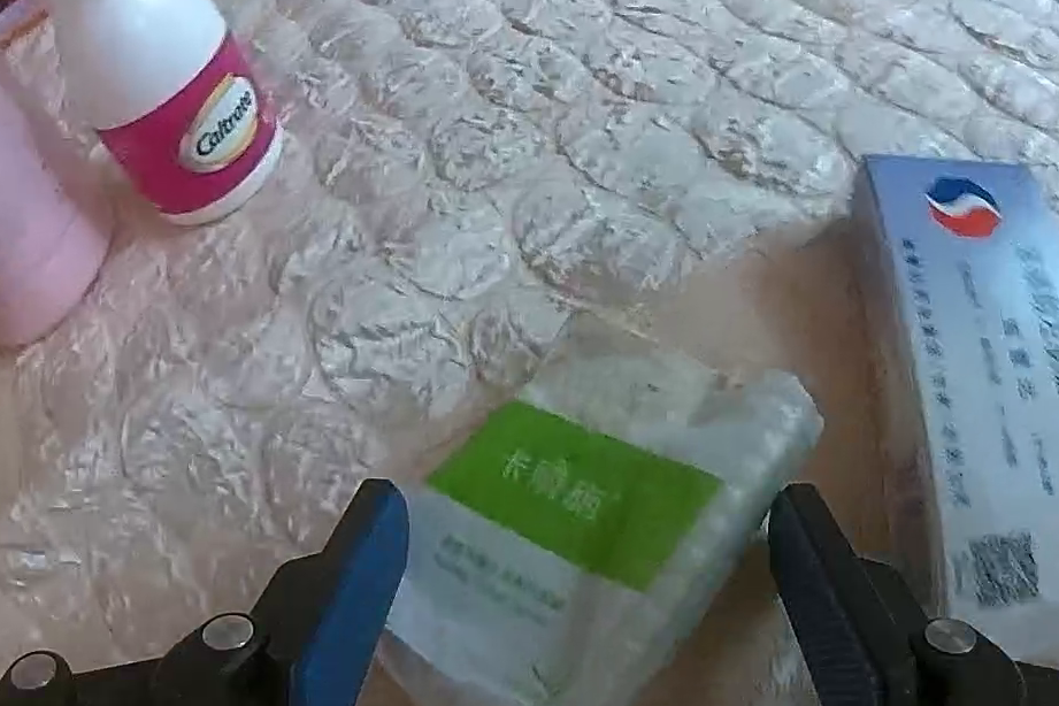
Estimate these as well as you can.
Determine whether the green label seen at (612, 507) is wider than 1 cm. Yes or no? yes
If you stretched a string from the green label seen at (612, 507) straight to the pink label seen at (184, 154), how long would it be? 14.5 cm
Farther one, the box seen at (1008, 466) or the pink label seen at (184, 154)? the pink label
